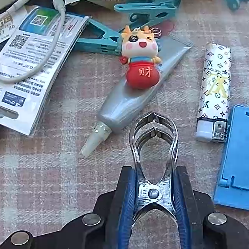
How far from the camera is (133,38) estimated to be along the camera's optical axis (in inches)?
5.73

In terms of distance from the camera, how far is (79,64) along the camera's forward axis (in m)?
0.175

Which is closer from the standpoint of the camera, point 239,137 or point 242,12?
point 239,137

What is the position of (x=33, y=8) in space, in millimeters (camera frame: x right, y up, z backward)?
(-81, 97, -176)

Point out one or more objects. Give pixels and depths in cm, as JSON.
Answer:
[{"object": "patterned lighter", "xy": [214, 89], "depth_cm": 15.4}, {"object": "metal spring clip", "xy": [153, 151], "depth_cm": 15.4}]

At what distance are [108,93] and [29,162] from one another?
0.074 meters

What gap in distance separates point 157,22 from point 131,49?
0.050 m

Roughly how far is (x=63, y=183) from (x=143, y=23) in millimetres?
134

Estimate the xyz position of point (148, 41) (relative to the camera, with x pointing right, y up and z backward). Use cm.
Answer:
(1.5, 5.4, -14.7)

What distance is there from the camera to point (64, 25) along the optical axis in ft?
0.545

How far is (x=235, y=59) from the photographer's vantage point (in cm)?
17.3

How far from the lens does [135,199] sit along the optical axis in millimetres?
109

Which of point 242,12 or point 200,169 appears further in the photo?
point 242,12

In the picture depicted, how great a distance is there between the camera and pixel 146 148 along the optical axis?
0.506 feet

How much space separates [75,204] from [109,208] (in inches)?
2.53

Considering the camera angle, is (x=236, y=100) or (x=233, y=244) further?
(x=236, y=100)

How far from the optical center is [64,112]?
0.536 feet

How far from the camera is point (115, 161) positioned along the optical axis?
153 millimetres
